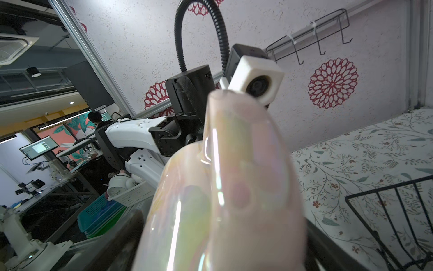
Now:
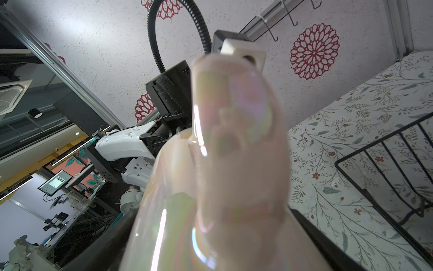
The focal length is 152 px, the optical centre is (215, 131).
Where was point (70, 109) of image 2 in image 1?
[79, 78]
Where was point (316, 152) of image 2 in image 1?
[319, 181]
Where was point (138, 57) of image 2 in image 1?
[161, 44]
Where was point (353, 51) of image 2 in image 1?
[369, 92]
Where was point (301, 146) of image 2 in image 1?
[304, 171]
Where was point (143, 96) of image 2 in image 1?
[157, 84]
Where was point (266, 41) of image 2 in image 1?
[290, 62]
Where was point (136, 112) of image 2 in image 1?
[146, 98]
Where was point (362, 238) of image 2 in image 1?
out of view
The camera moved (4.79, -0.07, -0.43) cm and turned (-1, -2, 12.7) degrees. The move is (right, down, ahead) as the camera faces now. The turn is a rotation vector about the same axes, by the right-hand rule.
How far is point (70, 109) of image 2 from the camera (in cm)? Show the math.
Match in image 1: (79, 78)
Lens distortion: small
Corrected for the turn = (79, 78) rotated by (1, 2, -12.7) degrees = (79, 107)
Disparity in x = 79 - 70 = 9 px, too small to triangulate
Estimated depth: about 69.5 cm
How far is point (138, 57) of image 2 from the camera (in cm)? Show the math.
Match in image 1: (161, 44)
Lens distortion: small, but non-square pixels can throw off triangulation
Estimated depth: about 56.5 cm
